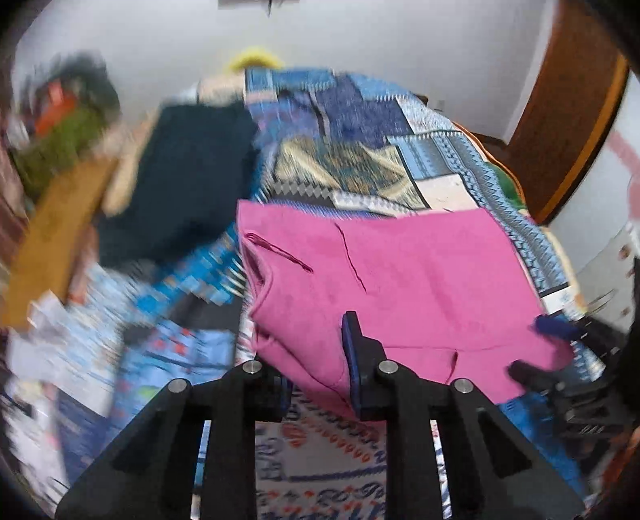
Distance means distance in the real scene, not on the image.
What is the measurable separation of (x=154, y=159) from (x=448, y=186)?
501mm

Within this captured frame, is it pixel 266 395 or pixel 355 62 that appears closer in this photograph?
pixel 266 395

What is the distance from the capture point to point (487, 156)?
41.9cm

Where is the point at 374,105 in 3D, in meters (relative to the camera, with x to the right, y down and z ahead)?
(0.134, -0.381, 0.518)

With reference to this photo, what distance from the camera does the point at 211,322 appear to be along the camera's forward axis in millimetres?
176

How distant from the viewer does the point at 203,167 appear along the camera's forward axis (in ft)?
0.964

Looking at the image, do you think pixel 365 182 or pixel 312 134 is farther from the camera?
pixel 312 134

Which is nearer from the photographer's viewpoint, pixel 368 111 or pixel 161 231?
pixel 161 231

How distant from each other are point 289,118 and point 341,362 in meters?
0.573

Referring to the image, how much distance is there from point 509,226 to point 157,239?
50.0 cm

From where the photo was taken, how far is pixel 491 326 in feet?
0.576

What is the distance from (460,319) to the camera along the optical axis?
0.178 m

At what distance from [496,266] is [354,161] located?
0.263 meters

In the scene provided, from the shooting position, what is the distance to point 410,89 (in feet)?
4.287

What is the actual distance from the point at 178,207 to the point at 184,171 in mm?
75

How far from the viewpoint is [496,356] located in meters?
0.149

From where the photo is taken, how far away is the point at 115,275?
0.274 meters

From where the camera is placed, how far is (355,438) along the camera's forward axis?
10.8 cm

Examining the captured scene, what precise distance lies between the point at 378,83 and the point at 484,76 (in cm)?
149.4

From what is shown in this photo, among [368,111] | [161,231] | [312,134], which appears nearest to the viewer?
[161,231]

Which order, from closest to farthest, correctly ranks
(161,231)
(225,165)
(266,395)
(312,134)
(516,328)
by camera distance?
1. (266,395)
2. (516,328)
3. (161,231)
4. (225,165)
5. (312,134)

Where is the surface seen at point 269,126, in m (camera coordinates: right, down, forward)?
(-0.117, -0.309, 0.510)

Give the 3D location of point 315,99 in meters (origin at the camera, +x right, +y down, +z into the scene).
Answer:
(-0.010, -0.406, 0.535)
